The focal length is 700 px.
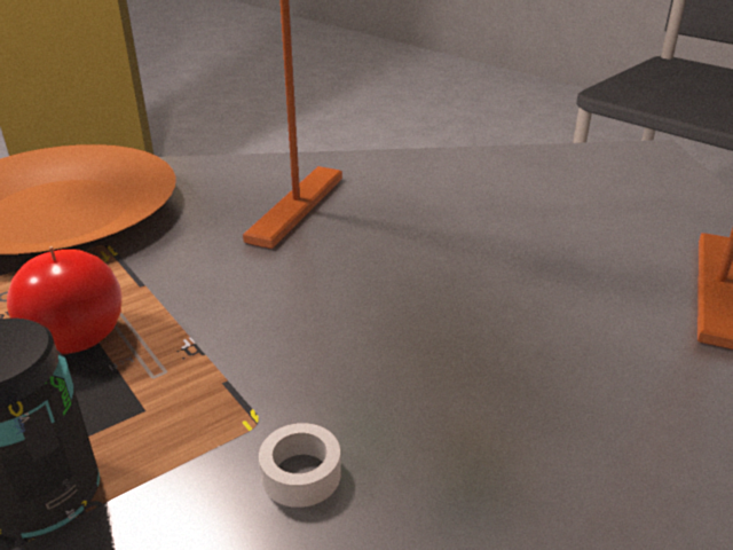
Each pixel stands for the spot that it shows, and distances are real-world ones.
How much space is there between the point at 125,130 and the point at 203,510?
1761 mm

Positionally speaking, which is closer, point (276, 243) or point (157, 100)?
point (276, 243)

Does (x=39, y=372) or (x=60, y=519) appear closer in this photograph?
(x=39, y=372)

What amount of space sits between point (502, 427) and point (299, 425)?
0.131 meters

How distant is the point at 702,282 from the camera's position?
57.7cm

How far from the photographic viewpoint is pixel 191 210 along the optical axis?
0.706m

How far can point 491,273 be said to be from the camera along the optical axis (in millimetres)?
609

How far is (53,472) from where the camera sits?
0.366 metres

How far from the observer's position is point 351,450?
439mm

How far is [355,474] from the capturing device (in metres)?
0.423

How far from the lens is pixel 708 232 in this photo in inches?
26.36

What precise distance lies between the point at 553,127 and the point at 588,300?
211.1cm

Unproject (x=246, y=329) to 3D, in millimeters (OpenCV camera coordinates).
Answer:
(-92, 42, 542)

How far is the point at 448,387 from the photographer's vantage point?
0.487 meters

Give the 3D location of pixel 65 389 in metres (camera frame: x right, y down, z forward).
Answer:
(-0.155, 0.059, 0.363)

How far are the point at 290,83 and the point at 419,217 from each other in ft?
0.584

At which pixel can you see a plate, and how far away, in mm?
(77, 194), 726 mm
